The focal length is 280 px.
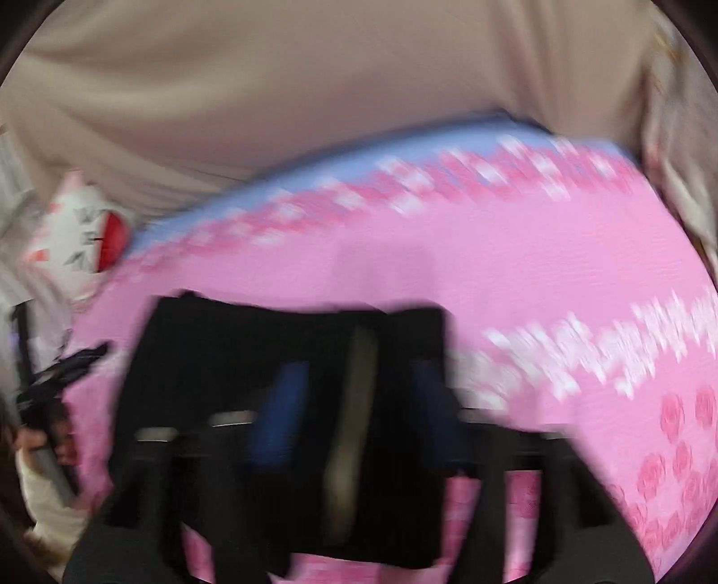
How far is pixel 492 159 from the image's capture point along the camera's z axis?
12.57 inches

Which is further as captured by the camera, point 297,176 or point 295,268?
point 297,176

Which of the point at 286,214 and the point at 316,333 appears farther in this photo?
the point at 286,214

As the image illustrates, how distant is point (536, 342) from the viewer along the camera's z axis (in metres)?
0.168

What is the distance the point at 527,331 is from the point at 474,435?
14.6 centimetres

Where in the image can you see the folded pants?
[202,359]

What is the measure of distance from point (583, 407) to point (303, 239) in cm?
33.4

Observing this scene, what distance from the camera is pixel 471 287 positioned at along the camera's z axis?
8.57 inches

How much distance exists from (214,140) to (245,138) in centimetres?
5.4

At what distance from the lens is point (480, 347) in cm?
18.3

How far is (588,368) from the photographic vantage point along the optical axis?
5.48 inches

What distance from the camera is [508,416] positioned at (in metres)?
0.144

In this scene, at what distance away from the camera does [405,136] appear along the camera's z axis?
395 millimetres

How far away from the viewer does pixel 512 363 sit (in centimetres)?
16.6

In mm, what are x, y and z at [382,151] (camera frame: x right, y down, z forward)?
(40, -226, 406)

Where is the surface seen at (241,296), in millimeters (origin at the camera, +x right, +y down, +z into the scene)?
(-135, 5, 305)

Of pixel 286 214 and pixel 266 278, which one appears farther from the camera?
pixel 286 214

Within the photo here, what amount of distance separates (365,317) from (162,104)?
0.434m
